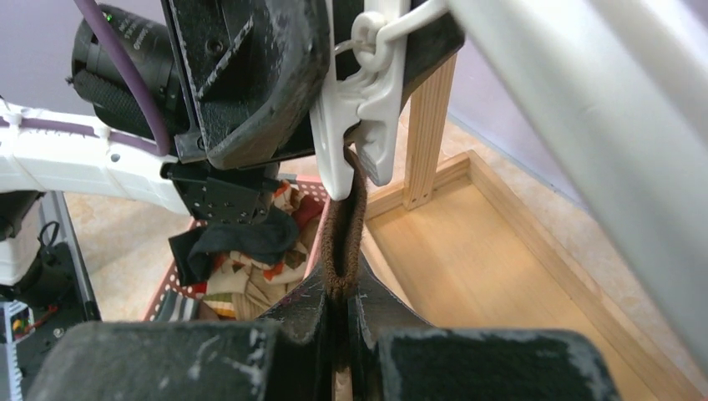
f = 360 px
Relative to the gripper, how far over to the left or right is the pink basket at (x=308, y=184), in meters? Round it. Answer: The side offset from the fingertips to the pink basket at (x=308, y=184) works out to 0.07 metres to the left.
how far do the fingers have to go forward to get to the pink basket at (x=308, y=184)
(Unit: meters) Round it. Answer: The remaining forward travel before the fingers are even with the pink basket at (x=308, y=184) is 0.32 metres.
